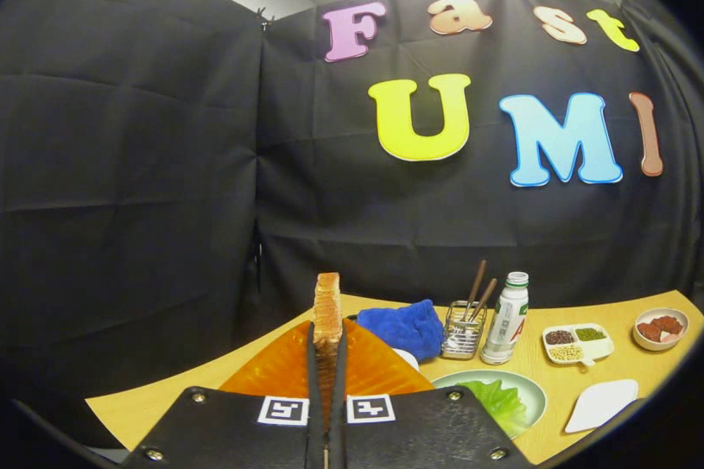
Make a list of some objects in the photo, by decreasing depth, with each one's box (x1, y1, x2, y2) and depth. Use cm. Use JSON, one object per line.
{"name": "yellow letter U", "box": [368, 73, 471, 161], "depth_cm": 83.9}
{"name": "blue cloth", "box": [357, 299, 444, 362], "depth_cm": 46.8}
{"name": "wire utensil holder", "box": [441, 301, 486, 360], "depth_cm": 41.8}
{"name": "white bottle", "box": [480, 271, 529, 364], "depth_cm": 35.8}

